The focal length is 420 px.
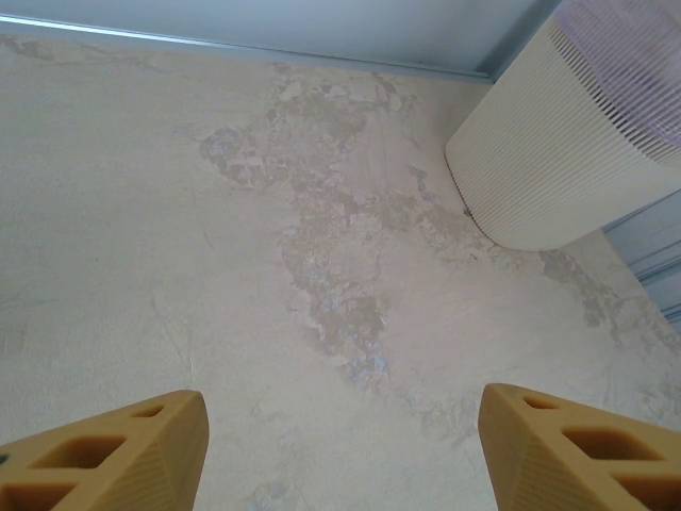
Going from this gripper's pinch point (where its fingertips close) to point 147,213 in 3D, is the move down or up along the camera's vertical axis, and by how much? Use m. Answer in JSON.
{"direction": "up", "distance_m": 0.068}

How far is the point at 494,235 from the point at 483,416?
496 millimetres

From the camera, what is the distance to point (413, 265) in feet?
1.534

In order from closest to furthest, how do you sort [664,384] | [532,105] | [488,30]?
[532,105] → [664,384] → [488,30]

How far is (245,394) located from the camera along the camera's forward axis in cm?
31.6

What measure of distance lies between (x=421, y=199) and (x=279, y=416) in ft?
1.079

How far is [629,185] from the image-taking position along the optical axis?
1.405 feet

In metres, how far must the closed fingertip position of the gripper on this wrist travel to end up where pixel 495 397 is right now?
0.033

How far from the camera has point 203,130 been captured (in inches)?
16.82

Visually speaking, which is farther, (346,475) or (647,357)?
(647,357)

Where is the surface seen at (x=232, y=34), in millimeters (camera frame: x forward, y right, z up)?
(593, -149, 314)

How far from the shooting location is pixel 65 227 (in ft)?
1.037

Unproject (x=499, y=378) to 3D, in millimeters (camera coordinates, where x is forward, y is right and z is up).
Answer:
(443, 175, -135)

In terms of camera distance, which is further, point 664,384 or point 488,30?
point 488,30

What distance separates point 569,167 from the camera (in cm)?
44.6

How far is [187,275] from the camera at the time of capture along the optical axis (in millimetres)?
343

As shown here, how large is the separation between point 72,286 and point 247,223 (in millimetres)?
153

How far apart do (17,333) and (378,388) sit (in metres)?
0.275

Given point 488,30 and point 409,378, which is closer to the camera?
point 409,378

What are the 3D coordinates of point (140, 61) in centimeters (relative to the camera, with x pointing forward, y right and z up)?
(43.5, -20.7, 20.3)

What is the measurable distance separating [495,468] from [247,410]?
0.257 metres

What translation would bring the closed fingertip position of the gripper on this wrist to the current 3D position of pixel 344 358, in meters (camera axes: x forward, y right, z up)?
(0.277, 0.006, -0.060)

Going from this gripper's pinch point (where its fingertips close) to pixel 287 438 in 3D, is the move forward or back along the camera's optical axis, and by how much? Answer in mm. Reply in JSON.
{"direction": "forward", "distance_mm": 220}

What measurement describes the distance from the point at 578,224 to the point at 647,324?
0.909 ft

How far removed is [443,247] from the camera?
1.664 ft

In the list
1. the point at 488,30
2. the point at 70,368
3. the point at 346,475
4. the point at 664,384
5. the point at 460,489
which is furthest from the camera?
the point at 488,30

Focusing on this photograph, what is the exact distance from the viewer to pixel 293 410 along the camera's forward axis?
327 mm
